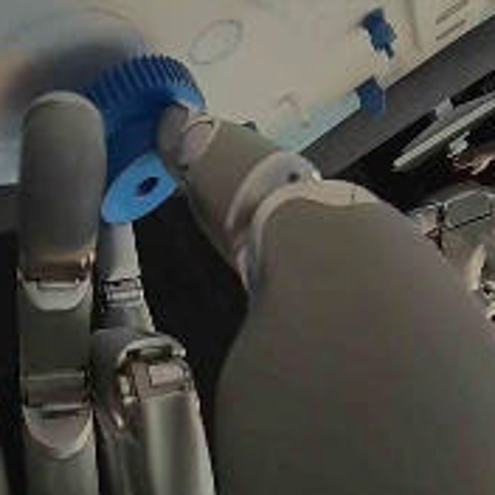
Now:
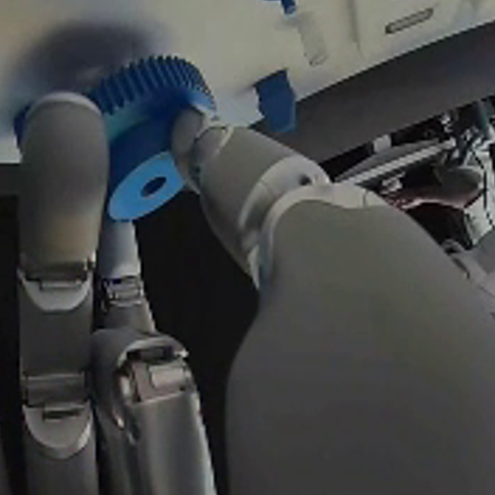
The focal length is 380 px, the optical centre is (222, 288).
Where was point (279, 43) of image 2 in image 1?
[373, 61]
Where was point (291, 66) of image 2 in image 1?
[378, 71]
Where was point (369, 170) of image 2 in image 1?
[434, 135]
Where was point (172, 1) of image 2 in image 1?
[324, 56]
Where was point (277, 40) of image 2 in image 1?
[371, 60]
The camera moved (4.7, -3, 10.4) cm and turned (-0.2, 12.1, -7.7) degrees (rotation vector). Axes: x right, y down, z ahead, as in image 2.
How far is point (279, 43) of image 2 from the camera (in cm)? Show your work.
Match in image 1: (373, 61)
Lens distortion: too large to triangulate
Depth: about 16.2 cm
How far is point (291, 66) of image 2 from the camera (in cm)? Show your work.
Match in image 1: (378, 71)
Lens distortion: too large to triangulate
Depth: about 19.1 cm
